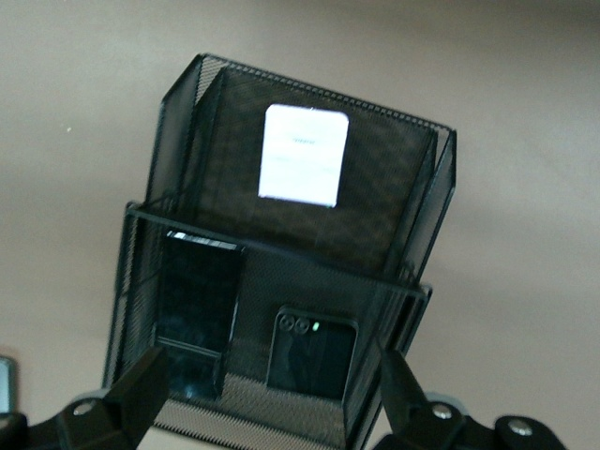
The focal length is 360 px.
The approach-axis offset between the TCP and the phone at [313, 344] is 10 inches.
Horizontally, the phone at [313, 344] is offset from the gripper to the right.
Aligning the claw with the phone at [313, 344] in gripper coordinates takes 1 inch to the right and 5 inches down.
